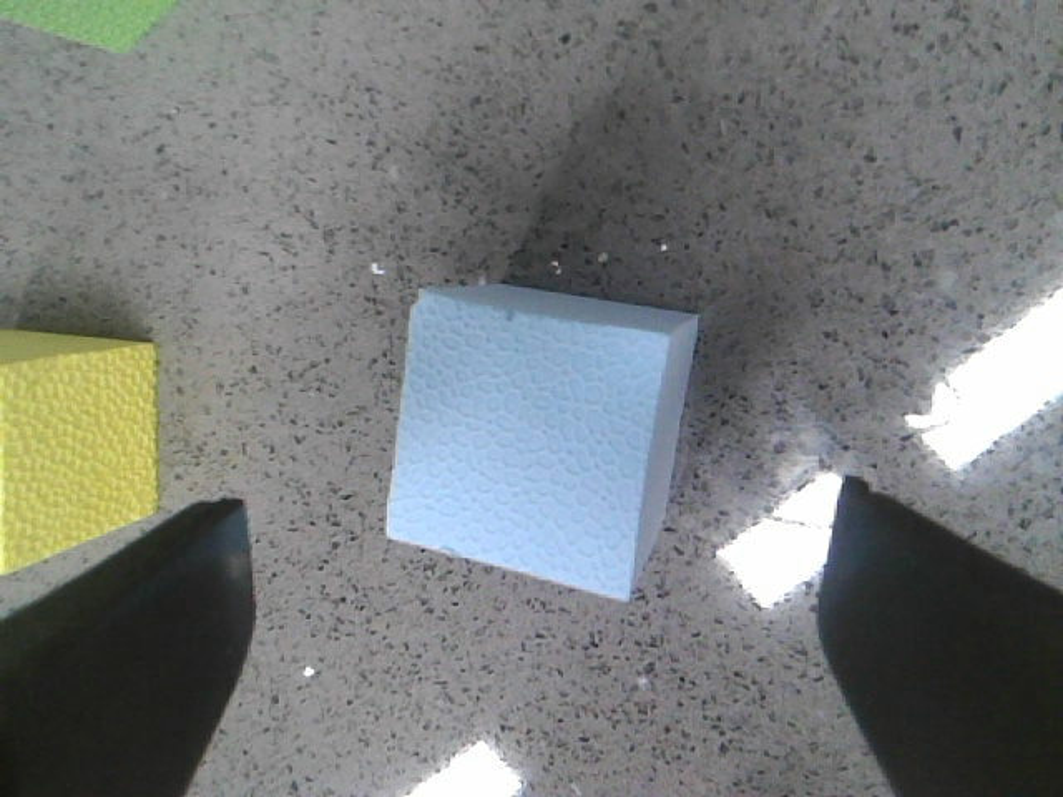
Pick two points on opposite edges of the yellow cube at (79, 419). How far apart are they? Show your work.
Real size ≈ 6.5 cm
Edges: (79, 336), (79, 543)
Apparent size = 543 - 336 = 207 px
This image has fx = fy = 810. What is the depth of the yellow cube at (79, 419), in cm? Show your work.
Depth = focal length * real size / apparent size = 810 * 6.5 / 207 = 25.4 cm
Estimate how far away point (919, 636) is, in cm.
8.2
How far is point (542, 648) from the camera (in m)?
0.25
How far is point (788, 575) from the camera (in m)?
0.23
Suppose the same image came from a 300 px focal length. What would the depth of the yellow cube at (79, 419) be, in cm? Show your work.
Depth = focal length * real size / apparent size = 300 * 6.5 / 207 = 9.4 cm
